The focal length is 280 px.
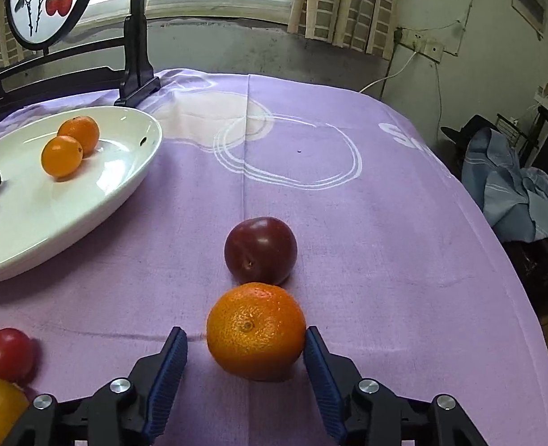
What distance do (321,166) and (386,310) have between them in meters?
0.145

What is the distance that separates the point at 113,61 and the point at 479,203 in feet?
4.444

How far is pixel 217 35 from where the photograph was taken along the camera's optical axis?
31.25 inches

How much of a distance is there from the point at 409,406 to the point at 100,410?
0.311ft

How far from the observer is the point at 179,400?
9.7cm

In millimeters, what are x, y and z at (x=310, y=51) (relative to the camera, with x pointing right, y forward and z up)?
(143, 842, 613)

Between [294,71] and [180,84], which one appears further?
[294,71]

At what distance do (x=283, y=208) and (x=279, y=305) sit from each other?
0.099 meters

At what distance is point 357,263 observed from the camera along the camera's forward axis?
0.169m

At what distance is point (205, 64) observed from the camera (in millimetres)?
862

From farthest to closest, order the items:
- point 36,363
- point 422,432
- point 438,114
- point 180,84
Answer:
point 438,114
point 180,84
point 36,363
point 422,432

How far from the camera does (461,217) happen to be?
24.0 cm

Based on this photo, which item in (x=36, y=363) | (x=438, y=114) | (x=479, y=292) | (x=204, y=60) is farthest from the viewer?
(x=438, y=114)

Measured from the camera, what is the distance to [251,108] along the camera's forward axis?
1.064ft

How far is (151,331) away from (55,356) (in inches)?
2.21

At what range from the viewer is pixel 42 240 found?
0.102m

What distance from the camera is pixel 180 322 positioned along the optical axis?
12.5 cm

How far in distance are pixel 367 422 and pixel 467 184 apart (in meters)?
0.936

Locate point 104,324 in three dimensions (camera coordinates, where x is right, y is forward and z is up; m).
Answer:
(-0.086, 0.114, -0.050)

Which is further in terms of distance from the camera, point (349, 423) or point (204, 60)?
point (204, 60)

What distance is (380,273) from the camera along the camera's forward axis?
0.166 meters

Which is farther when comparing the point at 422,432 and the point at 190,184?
the point at 190,184

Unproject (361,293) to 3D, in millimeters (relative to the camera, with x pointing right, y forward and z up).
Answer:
(52, 153, -40)
